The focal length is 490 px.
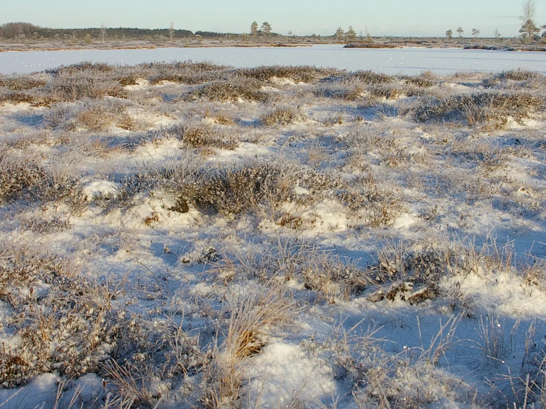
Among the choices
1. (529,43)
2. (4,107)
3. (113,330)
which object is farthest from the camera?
(529,43)

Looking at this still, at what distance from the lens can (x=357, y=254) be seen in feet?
16.0

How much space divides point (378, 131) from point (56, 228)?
6.32m

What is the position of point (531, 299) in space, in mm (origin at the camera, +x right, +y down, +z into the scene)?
(2129, 784, 3905)

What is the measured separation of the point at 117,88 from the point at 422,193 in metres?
11.1

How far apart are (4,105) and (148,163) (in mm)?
7630

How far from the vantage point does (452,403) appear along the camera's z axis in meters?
2.83

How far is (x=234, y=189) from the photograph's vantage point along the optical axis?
5.95m

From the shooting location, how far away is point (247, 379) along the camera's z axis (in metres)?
3.10

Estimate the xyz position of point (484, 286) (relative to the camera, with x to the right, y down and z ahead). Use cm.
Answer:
(181, 70, 408)

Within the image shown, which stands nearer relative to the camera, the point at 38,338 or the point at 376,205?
the point at 38,338

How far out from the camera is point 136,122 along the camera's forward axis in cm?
1061

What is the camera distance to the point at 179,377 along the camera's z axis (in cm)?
311

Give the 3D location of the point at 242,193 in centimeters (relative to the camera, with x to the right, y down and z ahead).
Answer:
(-34, -14, 586)

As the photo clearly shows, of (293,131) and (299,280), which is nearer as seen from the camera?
(299,280)

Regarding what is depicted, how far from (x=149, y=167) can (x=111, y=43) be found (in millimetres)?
74818

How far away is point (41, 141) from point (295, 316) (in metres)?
7.09

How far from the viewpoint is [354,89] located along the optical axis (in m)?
14.3

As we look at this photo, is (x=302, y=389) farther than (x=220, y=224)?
No

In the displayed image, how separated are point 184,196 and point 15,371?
120 inches

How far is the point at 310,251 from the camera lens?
4697mm

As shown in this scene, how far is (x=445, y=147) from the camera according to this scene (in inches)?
341

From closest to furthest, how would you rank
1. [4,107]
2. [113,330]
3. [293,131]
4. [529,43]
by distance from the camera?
[113,330], [293,131], [4,107], [529,43]
